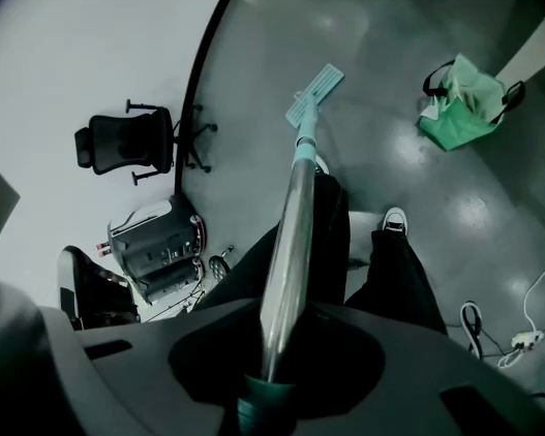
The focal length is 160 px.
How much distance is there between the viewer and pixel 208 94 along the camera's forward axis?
1.191 m

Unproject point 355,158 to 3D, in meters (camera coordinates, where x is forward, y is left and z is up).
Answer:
(0.639, -0.377, 0.275)

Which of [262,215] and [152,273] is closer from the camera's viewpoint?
[262,215]

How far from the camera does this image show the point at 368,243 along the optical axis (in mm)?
692

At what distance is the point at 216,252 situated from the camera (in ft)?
6.004

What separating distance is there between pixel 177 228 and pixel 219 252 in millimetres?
566

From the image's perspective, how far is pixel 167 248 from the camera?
1572mm

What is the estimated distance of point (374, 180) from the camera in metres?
0.607

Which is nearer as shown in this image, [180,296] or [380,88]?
[380,88]

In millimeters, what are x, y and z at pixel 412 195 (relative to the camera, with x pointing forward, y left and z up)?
(516, -583, 95)

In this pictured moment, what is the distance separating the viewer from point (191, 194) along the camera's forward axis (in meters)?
1.873

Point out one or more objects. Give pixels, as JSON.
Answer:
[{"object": "mop", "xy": [290, 235]}]

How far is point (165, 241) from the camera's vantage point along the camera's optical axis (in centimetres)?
153.5

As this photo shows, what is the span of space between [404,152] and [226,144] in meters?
1.191

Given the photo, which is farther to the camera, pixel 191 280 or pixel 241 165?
pixel 191 280

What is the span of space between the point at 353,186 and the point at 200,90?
171.6 cm

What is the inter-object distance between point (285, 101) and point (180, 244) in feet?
5.799

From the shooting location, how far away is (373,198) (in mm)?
630
